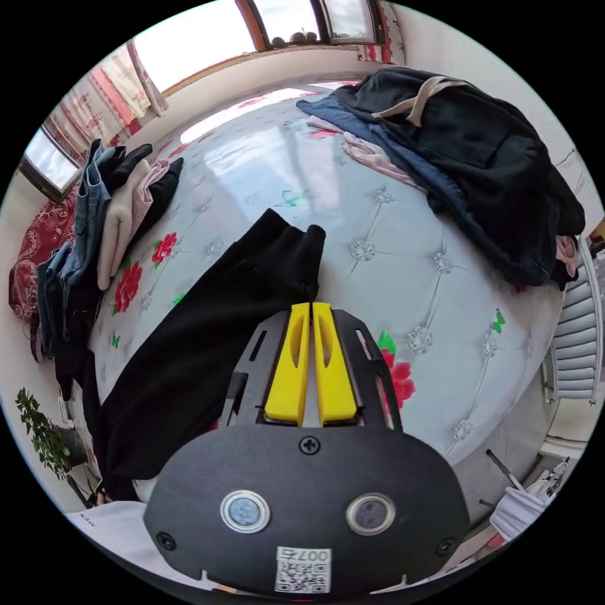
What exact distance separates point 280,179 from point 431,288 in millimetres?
314

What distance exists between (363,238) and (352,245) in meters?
0.020

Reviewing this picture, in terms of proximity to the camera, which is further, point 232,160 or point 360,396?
point 232,160

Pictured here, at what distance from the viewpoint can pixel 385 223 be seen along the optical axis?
22.2 cm

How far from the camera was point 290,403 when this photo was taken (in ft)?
0.206

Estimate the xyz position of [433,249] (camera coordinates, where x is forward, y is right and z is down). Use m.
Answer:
(0.201, 0.183, -0.085)

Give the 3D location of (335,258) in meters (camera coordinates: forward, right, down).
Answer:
(0.220, 0.042, -0.067)

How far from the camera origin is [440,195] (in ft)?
0.605

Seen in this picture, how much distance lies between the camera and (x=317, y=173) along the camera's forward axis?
270 millimetres

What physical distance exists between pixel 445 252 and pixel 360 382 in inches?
9.75

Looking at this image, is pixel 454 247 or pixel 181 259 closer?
pixel 454 247

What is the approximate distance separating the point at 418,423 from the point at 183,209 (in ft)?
1.900

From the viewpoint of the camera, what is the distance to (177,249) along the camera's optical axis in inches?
11.26

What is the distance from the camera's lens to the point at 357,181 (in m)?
0.251

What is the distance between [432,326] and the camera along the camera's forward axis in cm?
18.0

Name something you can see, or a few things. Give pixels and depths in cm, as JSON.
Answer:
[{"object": "bed", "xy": [403, 208], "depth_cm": 22.4}]

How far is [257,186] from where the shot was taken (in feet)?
0.942

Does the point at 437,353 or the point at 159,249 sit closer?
the point at 437,353
